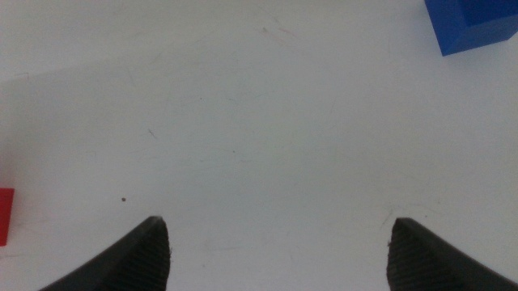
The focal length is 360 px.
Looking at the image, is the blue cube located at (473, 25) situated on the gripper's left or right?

The blue cube located at (473, 25)? right.

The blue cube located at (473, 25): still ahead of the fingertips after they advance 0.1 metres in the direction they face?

Yes.

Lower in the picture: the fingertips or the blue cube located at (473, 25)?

The fingertips are lower in the picture.

